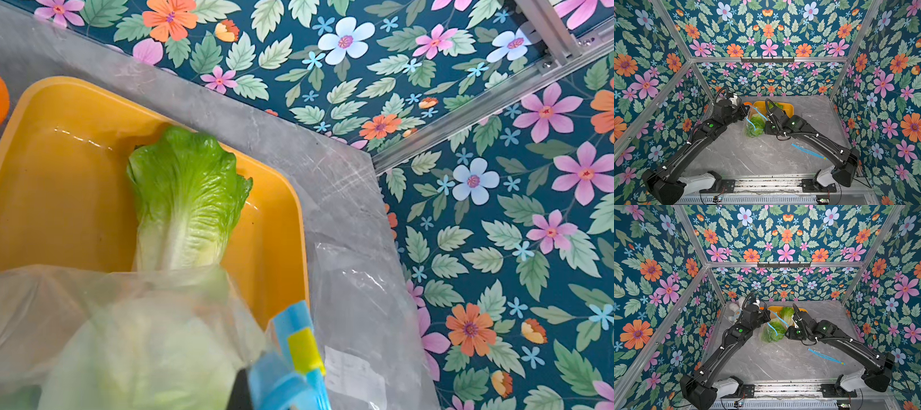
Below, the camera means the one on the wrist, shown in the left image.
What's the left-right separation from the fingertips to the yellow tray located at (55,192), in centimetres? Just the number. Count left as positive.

21.5

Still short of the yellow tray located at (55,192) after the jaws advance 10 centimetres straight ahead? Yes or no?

yes

